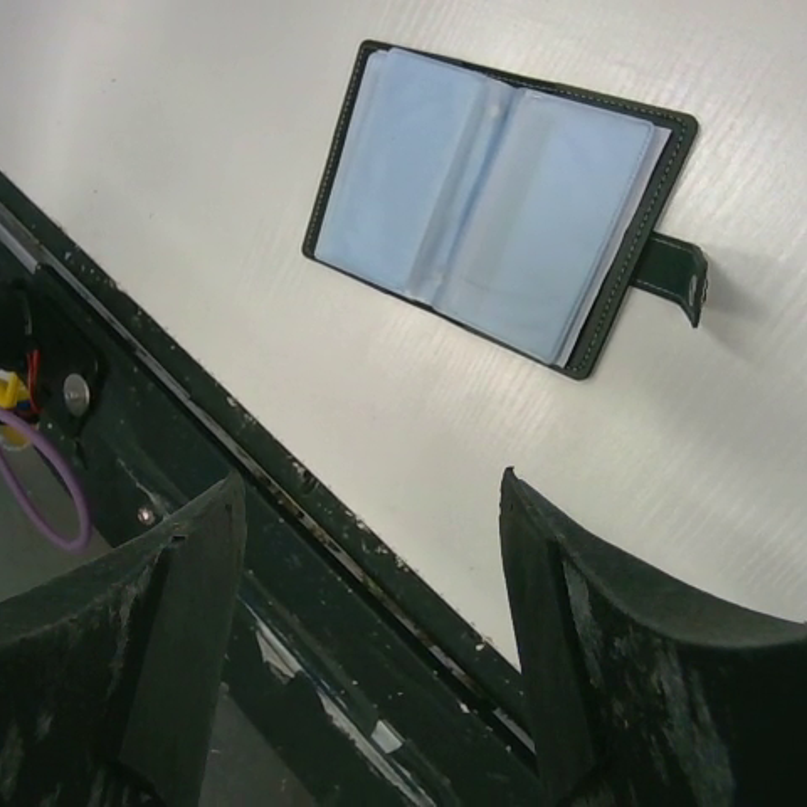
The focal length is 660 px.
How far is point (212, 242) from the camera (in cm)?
37.4
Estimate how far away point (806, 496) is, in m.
0.23
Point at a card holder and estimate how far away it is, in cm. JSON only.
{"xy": [668, 268], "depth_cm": 24.2}
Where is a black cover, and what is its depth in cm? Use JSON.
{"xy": [683, 125], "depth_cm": 23.4}
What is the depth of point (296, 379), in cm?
34.8
